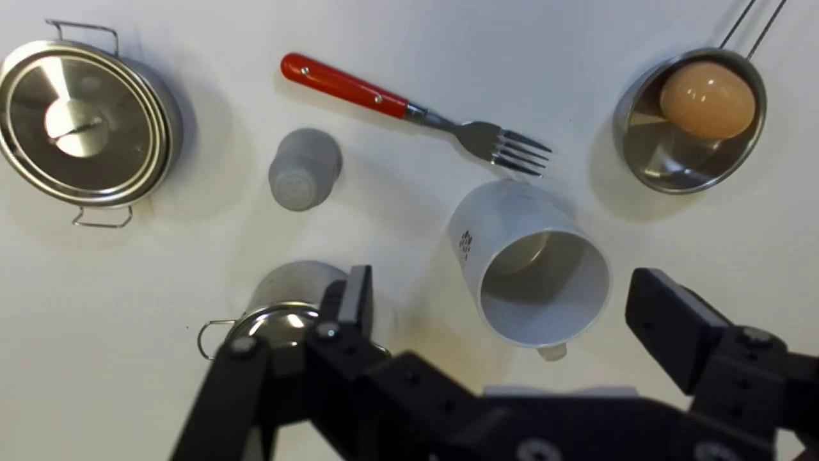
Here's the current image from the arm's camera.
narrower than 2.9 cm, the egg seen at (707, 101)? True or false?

False

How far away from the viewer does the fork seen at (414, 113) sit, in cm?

Roughly 32.0 cm from the viewpoint.

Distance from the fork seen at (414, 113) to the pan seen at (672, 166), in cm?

The distance is about 18.8 cm.

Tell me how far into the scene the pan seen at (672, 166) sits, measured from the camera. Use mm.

The depth is 335 mm.

